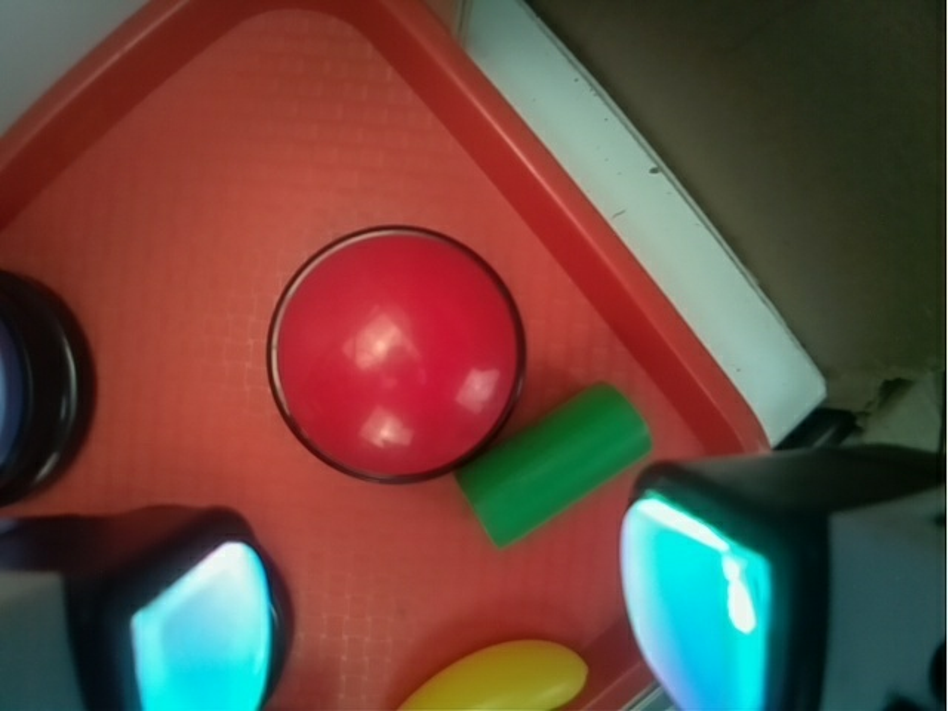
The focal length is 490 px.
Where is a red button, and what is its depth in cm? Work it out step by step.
Location: (396, 353)
Endpoints: (270, 354), (523, 354)
Size in the image = 523 − 270 = 253 px
Real size ≈ 7.8 cm
Distance from the camera = focal length × real size ÷ size in the image = 490 × 7.8 ÷ 253 = 15.1 cm
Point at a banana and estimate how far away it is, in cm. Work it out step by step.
Location: (498, 679)
Endpoints: (433, 675), (587, 675)
Size in the image = 587 − 433 = 154 px
Real size ≈ 5.7 cm
Distance from the camera = focal length × real size ÷ size in the image = 490 × 5.7 ÷ 154 = 18.1 cm
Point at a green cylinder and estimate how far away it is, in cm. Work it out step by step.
Location: (551, 461)
Endpoints: (476, 513), (637, 411)
Size in the image = √((637 − 476)² + (513 − 411)²) = 191 px
Real size ≈ 6.3 cm
Distance from the camera = focal length × real size ÷ size in the image = 490 × 6.3 ÷ 191 = 16.2 cm
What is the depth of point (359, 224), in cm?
18.0
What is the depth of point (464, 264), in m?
0.153
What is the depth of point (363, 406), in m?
0.143
